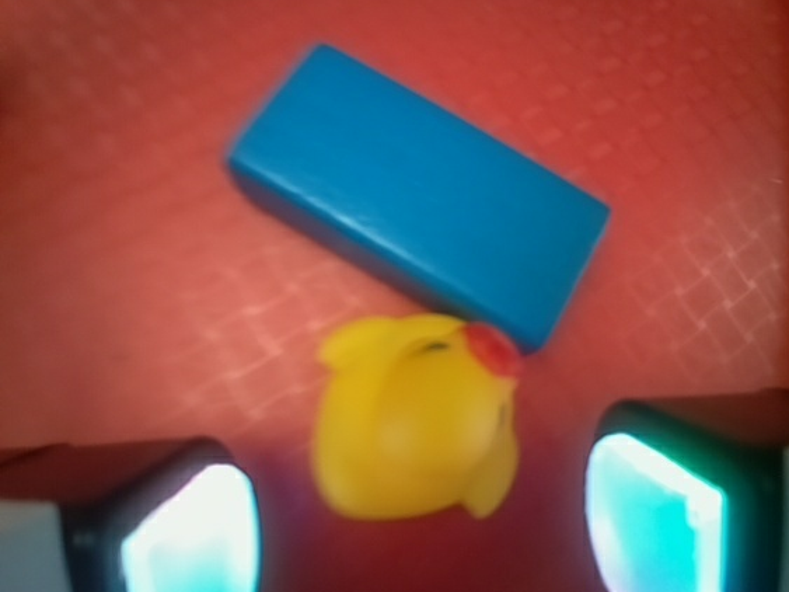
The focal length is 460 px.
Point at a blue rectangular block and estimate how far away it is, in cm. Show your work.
Pixel: (366, 166)
Edge pixels: (265, 107), (573, 289)
Size in pixels = √((573 - 265)² + (289 - 107)²) = 358 px
Actual size ≈ 6.1 cm
Distance from the camera = focal length × actual size / size in pixels = 460 × 6.1 / 358 = 7.8 cm
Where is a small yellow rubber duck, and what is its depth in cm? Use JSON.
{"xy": [415, 439], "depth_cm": 6.4}
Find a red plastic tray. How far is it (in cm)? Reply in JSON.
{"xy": [695, 91], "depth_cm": 10.9}
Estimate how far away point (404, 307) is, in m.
0.092
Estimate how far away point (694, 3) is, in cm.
11.5
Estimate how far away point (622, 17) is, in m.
0.112
